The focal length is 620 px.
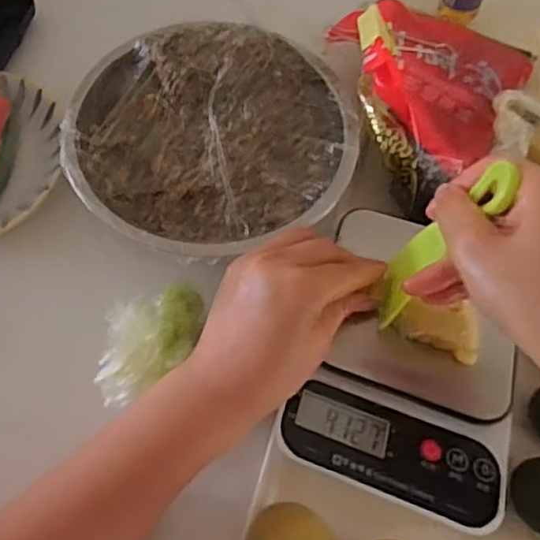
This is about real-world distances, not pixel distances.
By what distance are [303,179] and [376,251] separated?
7.1 cm

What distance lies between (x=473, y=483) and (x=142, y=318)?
0.693 ft

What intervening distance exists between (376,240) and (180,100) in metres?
0.18

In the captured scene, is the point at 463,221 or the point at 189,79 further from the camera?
the point at 189,79

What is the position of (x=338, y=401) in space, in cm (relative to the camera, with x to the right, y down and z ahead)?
(3.9, 7.8, 42.9)

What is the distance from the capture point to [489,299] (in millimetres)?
312

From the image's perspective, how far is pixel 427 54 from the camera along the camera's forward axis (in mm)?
490

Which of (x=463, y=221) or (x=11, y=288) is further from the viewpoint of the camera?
(x=11, y=288)

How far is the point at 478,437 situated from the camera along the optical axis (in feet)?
1.39

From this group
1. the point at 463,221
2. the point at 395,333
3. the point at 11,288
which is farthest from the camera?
the point at 11,288

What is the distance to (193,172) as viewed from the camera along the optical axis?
0.45 meters

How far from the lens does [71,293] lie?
0.49 meters

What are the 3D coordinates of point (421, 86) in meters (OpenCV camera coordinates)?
(0.111, -0.139, 0.471)

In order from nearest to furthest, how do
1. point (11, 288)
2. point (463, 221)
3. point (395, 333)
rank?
point (463, 221)
point (395, 333)
point (11, 288)

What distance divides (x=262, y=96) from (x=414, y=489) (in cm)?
27.8

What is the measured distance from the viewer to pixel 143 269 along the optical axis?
0.49 m

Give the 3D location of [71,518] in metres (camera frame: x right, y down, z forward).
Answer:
(-0.104, 0.124, 0.337)

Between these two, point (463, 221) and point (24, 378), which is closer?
point (463, 221)

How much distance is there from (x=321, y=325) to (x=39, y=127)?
29.0 cm

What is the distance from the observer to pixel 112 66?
469 millimetres

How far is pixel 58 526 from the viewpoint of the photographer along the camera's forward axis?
0.33 m

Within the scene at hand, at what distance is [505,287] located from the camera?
0.31m

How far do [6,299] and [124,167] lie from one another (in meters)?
0.14
